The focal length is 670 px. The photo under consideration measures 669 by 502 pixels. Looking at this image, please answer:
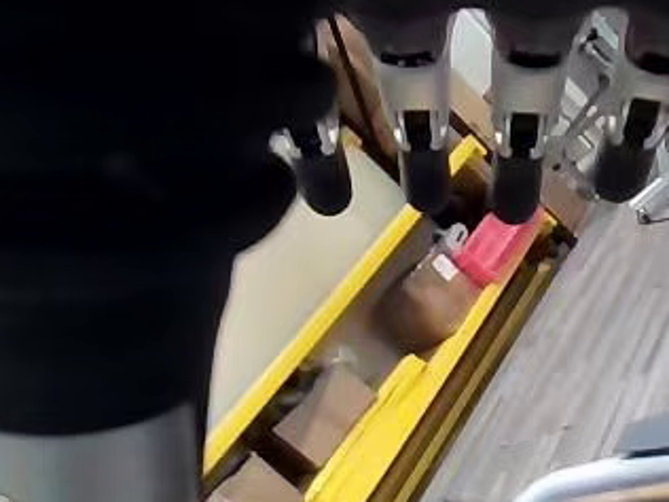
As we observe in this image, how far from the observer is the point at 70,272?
6.7 centimetres

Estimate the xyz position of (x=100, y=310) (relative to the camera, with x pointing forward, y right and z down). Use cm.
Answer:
(7.2, -2.4, 0.6)

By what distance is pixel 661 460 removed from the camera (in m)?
0.167

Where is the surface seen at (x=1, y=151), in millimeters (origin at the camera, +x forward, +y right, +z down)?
(62, -27, -8)

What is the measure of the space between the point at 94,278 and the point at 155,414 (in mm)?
41

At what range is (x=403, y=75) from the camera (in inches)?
7.01

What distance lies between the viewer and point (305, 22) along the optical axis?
6.8 cm

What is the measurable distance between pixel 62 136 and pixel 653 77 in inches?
4.24

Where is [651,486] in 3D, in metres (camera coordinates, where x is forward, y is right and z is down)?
(0.169, 0.088, 0.065)

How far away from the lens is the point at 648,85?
132mm

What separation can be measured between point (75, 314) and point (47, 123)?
1.9 centimetres

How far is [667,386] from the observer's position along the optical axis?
1.134 metres

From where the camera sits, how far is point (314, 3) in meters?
0.068

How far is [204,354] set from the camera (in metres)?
0.105

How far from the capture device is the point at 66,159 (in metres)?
0.064
